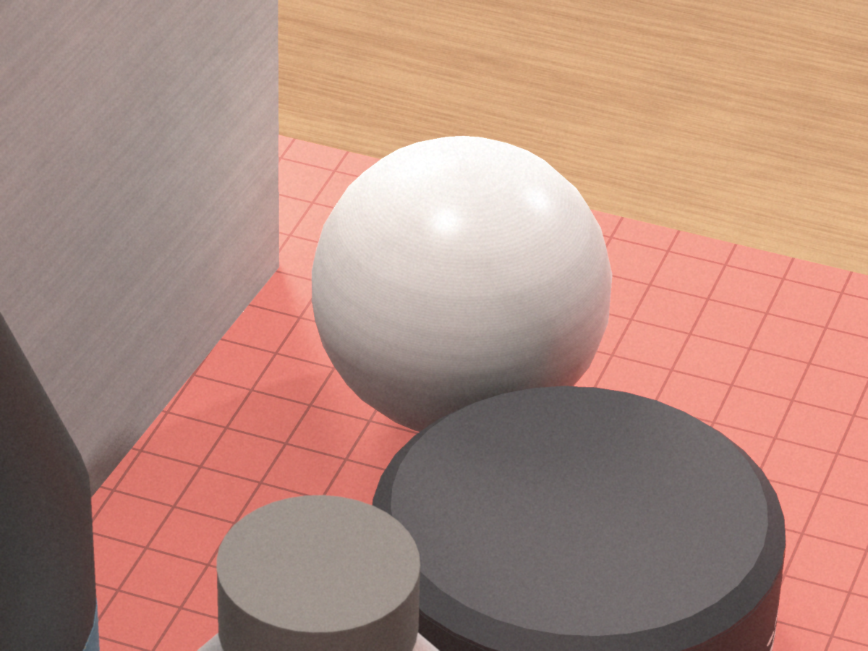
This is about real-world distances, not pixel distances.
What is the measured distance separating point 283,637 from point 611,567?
19.4 cm

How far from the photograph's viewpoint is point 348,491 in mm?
736

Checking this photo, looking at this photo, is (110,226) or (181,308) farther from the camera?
(181,308)

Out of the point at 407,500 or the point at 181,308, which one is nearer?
the point at 407,500

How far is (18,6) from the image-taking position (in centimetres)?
63.5

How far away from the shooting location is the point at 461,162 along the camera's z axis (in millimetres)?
720

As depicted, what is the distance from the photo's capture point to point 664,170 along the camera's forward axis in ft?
7.15

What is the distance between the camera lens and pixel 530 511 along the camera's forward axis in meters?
0.68

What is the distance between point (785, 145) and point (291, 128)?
0.33 meters

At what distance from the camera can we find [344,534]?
49.7 centimetres

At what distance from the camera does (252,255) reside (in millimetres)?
781

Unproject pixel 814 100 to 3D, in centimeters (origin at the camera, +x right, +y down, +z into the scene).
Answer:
(25.6, -15.1, 224.6)

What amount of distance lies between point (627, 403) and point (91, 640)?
0.659 feet

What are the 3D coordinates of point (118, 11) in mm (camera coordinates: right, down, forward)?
(-64, -64, 677)

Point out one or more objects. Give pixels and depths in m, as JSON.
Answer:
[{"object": "can", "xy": [587, 527], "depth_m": 0.676}]

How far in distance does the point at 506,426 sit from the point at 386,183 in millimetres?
61

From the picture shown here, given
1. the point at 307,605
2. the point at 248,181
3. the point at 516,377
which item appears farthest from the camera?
the point at 248,181

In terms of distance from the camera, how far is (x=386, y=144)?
219.4cm
